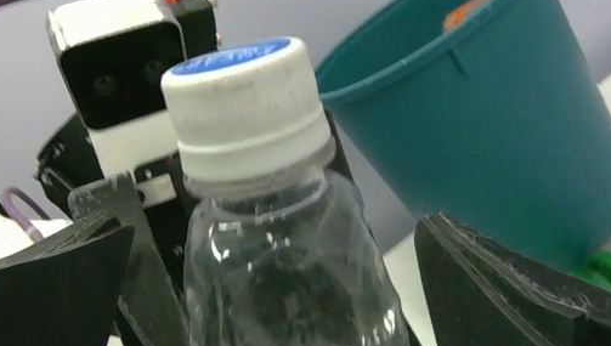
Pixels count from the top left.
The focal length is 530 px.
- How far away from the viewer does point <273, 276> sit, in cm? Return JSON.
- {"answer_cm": 11}
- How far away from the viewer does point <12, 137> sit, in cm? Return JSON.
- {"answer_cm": 61}
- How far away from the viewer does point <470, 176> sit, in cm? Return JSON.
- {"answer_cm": 46}
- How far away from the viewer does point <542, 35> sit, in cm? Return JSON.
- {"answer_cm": 41}
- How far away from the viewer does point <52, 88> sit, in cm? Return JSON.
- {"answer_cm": 60}
